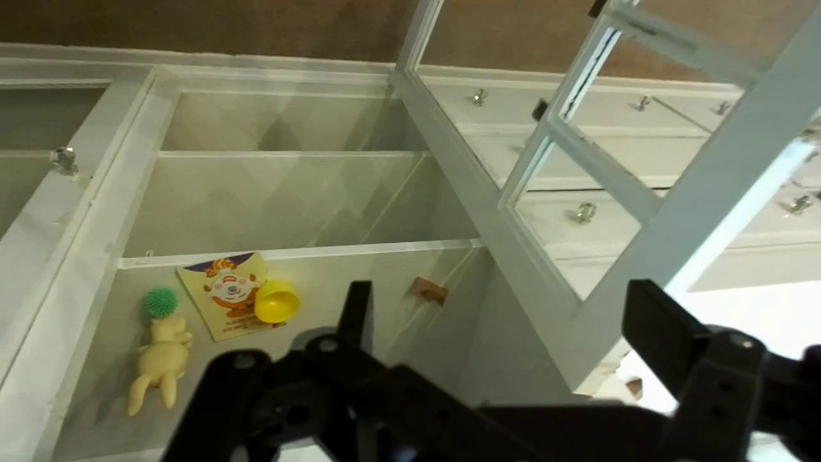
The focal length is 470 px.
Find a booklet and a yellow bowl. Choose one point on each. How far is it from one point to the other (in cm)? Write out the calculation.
Booklet: at (226, 296), depth ≈ 63.4 cm
Yellow bowl: at (276, 301), depth ≈ 62.9 cm
Difference across the image ≈ 6.9 cm
Depth difference = 63.4 − 62.9 = 0.5 cm
Distance = √(difference across the image² + depth difference²) = √(6.9² + 0.5²) = 6.9 cm
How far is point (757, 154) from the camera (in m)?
0.338
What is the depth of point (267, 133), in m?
1.110
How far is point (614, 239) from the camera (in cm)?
67.8
